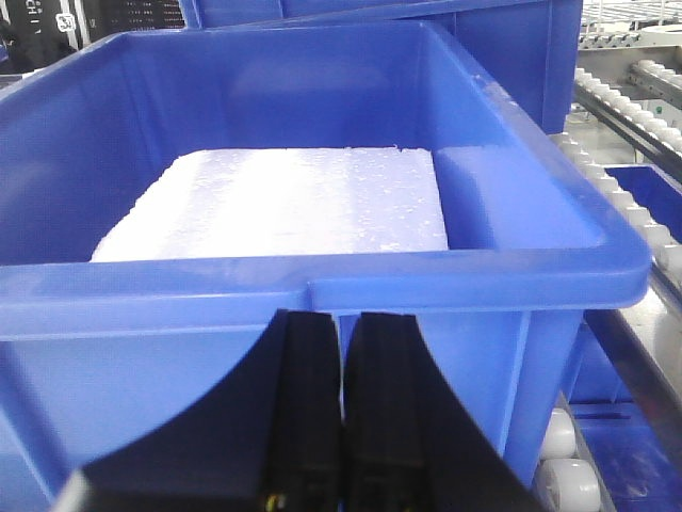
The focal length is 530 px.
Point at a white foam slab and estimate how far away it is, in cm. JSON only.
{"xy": [221, 203], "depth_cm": 42.1}
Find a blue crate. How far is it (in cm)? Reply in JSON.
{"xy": [110, 346], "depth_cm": 19.0}
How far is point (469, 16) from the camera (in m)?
0.59
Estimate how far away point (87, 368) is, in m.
0.20
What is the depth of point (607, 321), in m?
0.37
